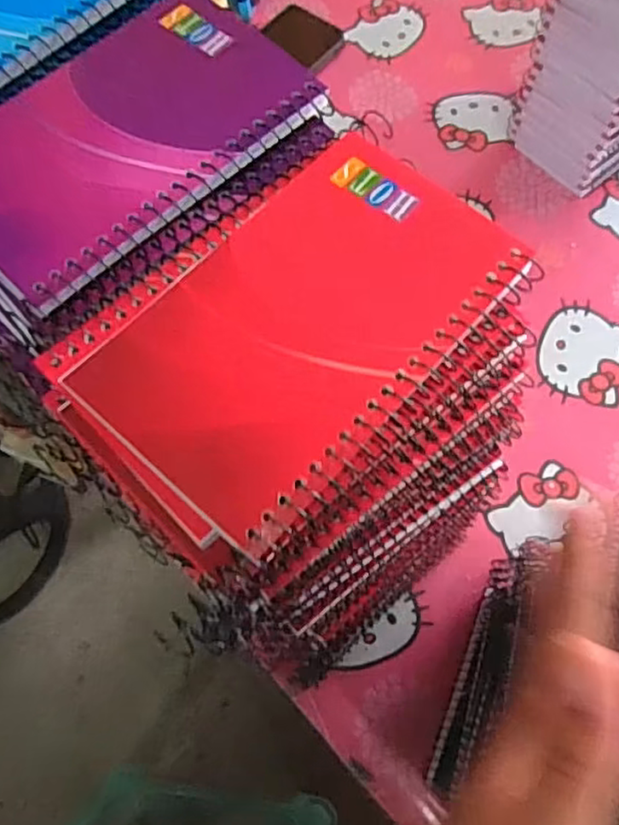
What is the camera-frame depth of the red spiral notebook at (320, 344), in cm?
20.0
